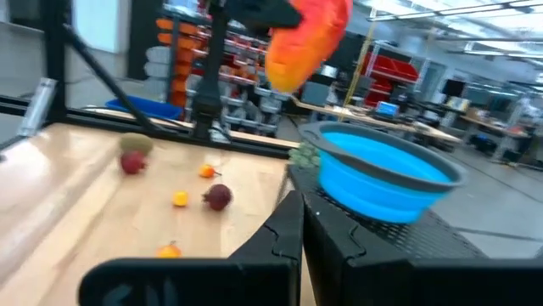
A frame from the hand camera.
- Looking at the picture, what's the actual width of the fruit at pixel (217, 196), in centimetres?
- 4.7cm
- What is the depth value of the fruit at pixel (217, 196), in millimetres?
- 510mm
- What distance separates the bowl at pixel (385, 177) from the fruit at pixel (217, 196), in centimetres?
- 31.9cm
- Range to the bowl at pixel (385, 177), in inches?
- 11.2in
